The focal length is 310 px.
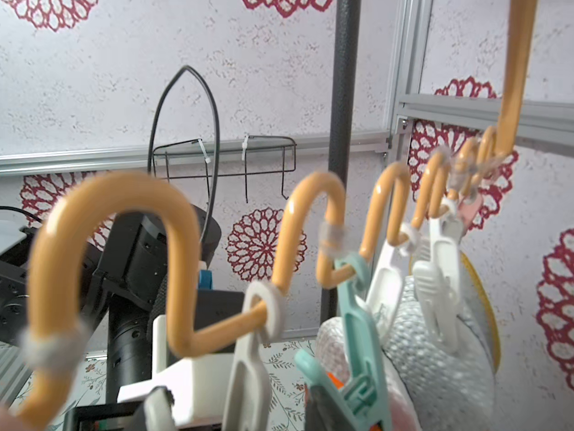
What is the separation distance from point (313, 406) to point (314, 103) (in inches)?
21.03

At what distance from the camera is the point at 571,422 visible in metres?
0.361

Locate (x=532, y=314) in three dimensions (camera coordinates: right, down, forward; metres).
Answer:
(0.275, 0.107, 0.396)

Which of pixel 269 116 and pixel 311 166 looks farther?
pixel 311 166

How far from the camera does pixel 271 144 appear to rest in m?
0.548

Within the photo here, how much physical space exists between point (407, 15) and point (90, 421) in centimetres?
62.8

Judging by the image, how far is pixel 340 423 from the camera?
8.0 centimetres

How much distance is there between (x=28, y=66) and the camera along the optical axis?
0.442 metres

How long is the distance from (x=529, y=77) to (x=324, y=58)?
0.916 ft

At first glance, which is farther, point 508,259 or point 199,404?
point 508,259

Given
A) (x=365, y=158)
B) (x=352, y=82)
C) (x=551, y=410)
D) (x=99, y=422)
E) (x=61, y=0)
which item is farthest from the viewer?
(x=365, y=158)

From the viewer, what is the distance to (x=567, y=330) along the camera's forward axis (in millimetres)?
361

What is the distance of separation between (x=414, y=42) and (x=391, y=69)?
46 millimetres

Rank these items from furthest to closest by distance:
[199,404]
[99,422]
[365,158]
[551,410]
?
[365,158], [551,410], [99,422], [199,404]

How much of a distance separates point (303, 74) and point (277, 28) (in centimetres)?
7.9

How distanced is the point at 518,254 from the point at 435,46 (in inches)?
12.24

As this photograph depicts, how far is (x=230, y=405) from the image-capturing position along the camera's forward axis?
91 millimetres

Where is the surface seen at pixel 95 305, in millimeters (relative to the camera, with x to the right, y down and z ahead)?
(-134, 59, 193)

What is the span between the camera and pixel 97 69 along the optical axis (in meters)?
0.467

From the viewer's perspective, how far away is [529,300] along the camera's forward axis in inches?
15.66

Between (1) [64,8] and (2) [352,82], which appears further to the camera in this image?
(1) [64,8]

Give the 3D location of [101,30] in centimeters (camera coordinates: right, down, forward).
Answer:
(-29.3, -27.2, 45.2)

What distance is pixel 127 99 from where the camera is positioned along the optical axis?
1.614 feet
